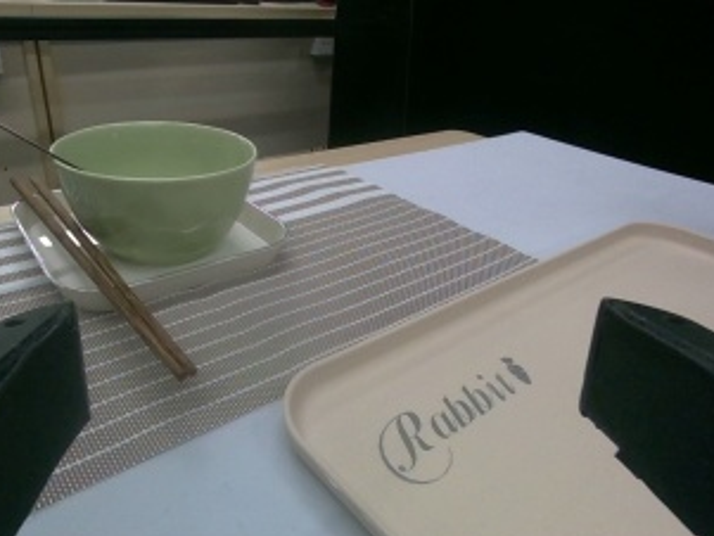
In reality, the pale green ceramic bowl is 101 mm wide.
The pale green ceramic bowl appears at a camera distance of 269 mm.
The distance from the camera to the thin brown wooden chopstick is 278 mm.
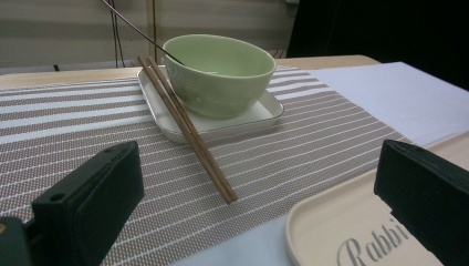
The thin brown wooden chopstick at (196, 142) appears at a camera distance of 220 mm.
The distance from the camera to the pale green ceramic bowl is 217 mm.
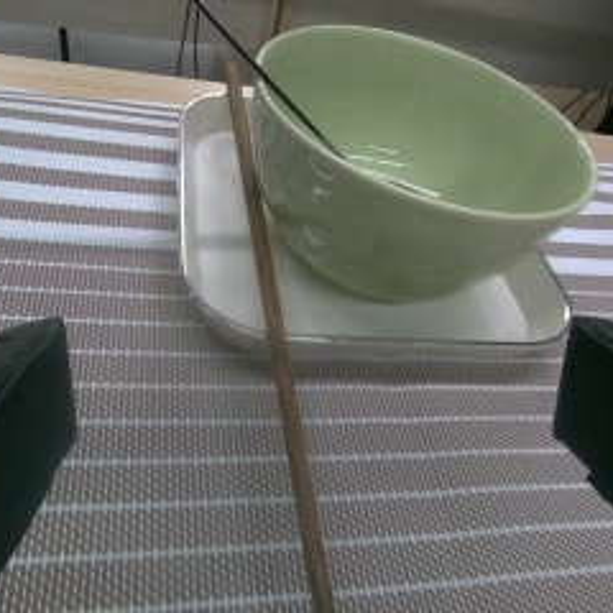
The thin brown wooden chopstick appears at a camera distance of 153 mm.
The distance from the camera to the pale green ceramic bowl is 241 mm.
